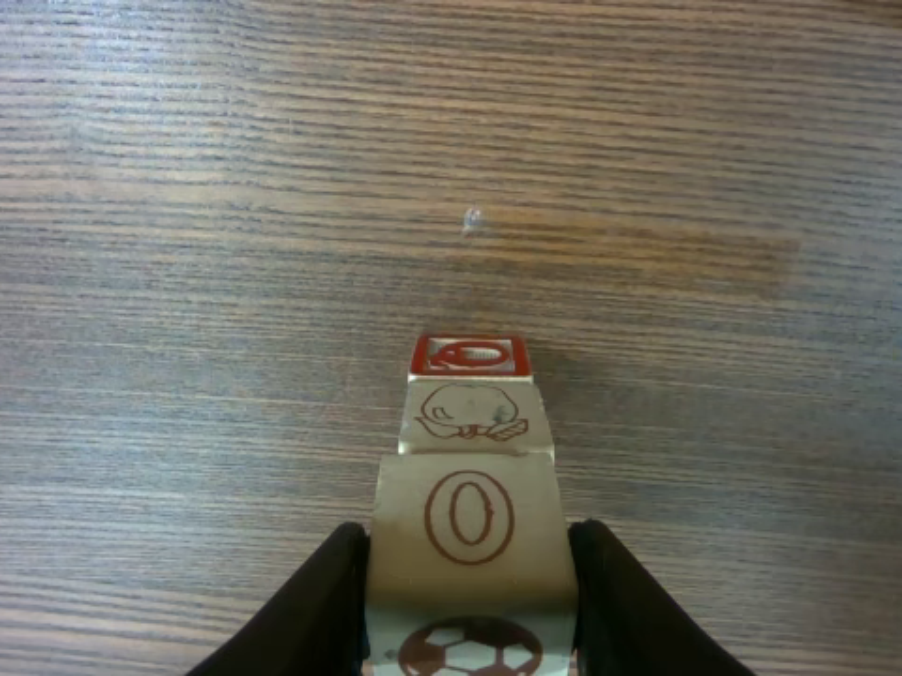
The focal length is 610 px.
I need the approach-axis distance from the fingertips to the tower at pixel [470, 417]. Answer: 1.2 inches along the approach axis.
